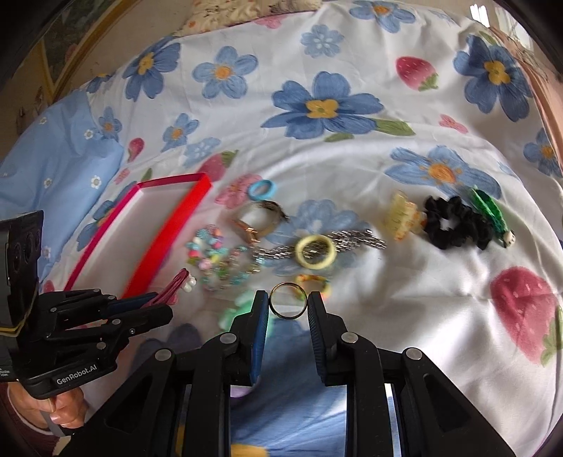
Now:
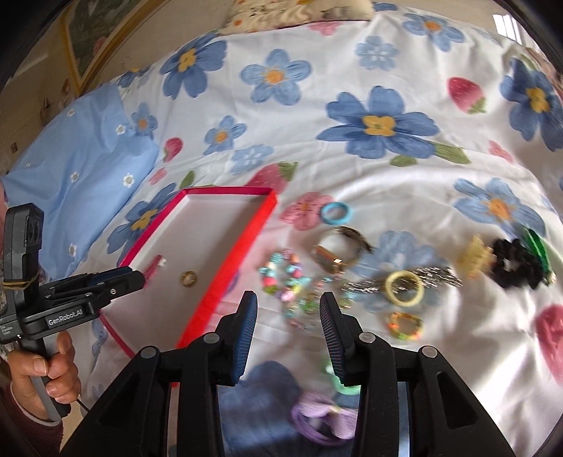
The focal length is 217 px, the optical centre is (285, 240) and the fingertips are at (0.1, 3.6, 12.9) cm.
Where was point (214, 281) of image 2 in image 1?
[143, 261]
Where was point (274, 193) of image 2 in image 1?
[208, 178]
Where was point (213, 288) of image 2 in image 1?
[142, 267]
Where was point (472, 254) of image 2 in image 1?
[394, 212]
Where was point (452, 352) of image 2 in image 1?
[368, 316]
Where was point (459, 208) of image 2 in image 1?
[390, 174]
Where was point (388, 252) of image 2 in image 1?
[305, 219]
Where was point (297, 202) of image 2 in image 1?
[230, 184]
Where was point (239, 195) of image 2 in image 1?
[179, 183]
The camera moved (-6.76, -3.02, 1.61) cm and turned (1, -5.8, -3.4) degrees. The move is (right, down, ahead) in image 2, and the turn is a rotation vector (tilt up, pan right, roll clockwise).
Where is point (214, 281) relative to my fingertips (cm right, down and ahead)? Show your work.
Match in image 1: (143, 261)
Lens distortion: too large to triangulate
Depth by eye: about 21.7 cm
Right of the camera: about -7.5 cm
Down from the camera: about 4.3 cm
From the fingertips = (right, down, depth) - fingertips = (-7.5, 4.3, 21.7) - (0.1, 3.6, 12.9) = (-7.6, 0.7, 8.8) cm
Would closing now pinch that exact spot? no
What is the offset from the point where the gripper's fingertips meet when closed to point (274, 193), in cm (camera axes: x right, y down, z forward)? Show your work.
Match in image 1: (208, 178)
Lens distortion: too large to triangulate
Depth by eye: about 30.3 cm
Right of the camera: about -1.6 cm
Down from the camera: about -6.7 cm
From the fingertips = (right, down, depth) - fingertips = (-1.6, -6.7, 30.3) - (0.1, 3.6, 12.9) = (-1.7, -10.3, 17.4) cm
Would closing now pinch that exact spot? no
